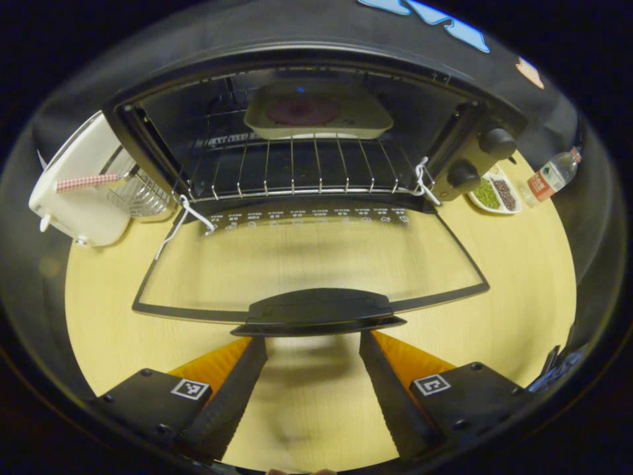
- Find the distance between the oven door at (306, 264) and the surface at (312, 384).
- Measured in 3D, the distance from the oven door at (306, 264) to the surface at (312, 384) is 0.143 m.
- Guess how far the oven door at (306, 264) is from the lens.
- The distance from the camera to the oven door at (306, 264) is 0.216 m.
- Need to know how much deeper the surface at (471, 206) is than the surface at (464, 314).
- How much farther the surface at (471, 206) is than the surface at (464, 314) from the camera: 0.069 m.
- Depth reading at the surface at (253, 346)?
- The surface at (253, 346) appears at a camera distance of 0.118 m.
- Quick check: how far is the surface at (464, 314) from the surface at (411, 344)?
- The segment joining the surface at (464, 314) and the surface at (411, 344) has a length of 0.082 m.
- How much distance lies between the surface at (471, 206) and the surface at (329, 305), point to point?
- The distance of the surface at (471, 206) from the surface at (329, 305) is about 0.290 m.
